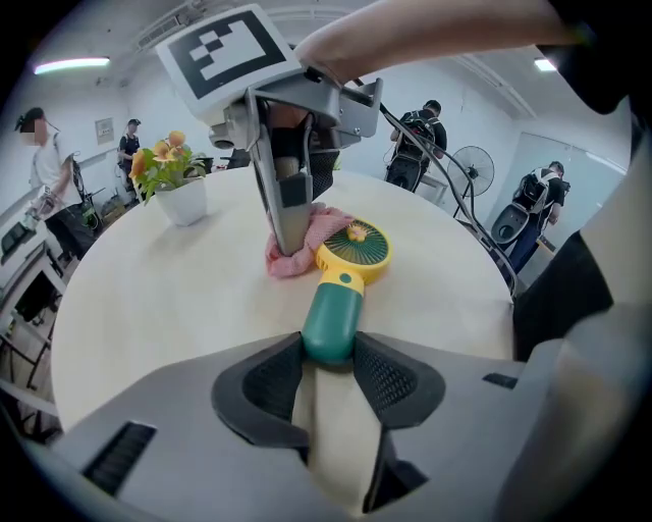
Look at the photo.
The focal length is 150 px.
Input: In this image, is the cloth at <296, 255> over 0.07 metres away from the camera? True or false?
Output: True.
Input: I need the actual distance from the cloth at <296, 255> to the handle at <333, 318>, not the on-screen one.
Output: 0.074 metres.
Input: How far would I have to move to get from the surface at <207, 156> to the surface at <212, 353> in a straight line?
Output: 3.654 metres.
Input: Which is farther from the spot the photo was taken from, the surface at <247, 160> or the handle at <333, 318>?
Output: The surface at <247, 160>.
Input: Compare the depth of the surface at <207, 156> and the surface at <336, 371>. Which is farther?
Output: The surface at <207, 156>.
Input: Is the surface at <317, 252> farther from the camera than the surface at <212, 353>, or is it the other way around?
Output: The surface at <317, 252>.
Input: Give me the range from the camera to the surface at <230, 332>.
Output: 0.108 metres.
